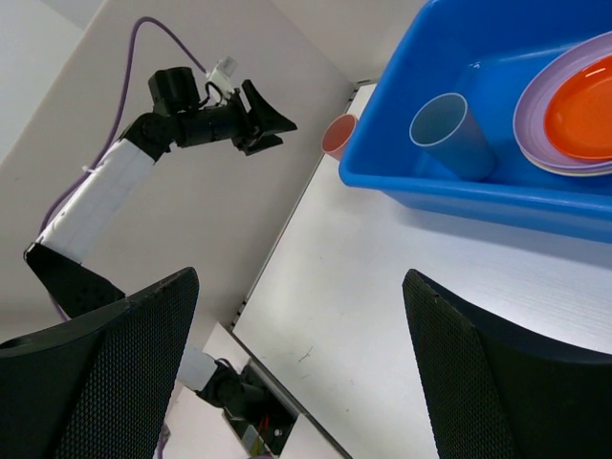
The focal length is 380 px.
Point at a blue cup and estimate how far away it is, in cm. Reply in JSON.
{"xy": [460, 148], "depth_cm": 50.4}
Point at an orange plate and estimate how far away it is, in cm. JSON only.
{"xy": [579, 112], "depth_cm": 47.9}
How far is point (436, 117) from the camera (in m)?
0.55
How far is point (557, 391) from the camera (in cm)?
5.4
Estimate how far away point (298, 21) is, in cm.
88.2
